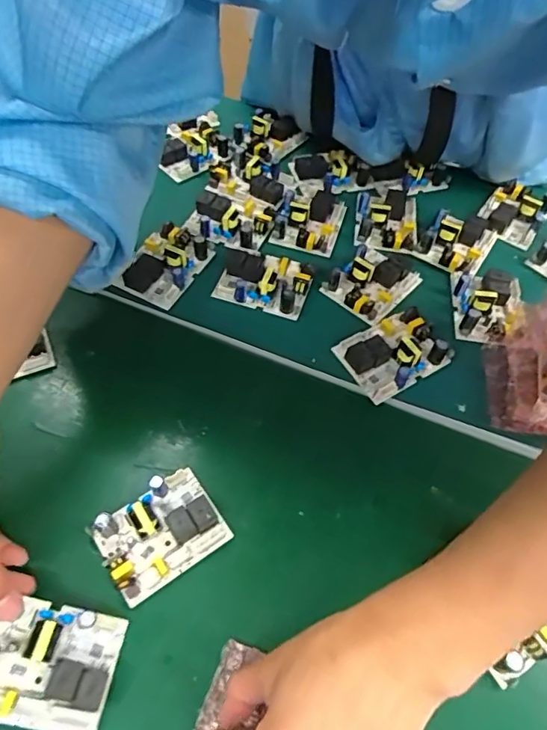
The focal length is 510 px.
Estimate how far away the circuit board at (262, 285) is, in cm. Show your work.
Endpoints: (222, 271), (307, 295)
True size ≈ 7.8 cm
Apparent size = √((307 − 222)² + (295 − 271)²) = 88 px
Depth = focal length × true size / apparent size = 510 × 7.8 / 88 = 45.2 cm
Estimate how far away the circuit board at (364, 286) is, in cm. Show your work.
Endpoints: (401, 258), (351, 313)
True size ≈ 6.8 cm
Apparent size = √((401 − 351)² + (313 − 258)²) = 74 px
Depth = focal length × true size / apparent size = 510 × 6.8 / 74 = 46.9 cm
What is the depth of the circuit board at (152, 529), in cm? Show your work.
Endpoints: (105, 567), (208, 495)
True size ≈ 8.6 cm
Apparent size = √((208 − 105)² + (567 − 495)²) = 126 px
Depth = focal length × true size / apparent size = 510 × 8.6 / 126 = 34.8 cm
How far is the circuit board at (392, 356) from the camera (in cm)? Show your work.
Endpoints: (349, 375), (431, 327)
True size ≈ 7.8 cm
Apparent size = √((431 − 349)² + (375 − 327)²) = 95 px
Depth = focal length × true size / apparent size = 510 × 7.8 / 95 = 41.9 cm
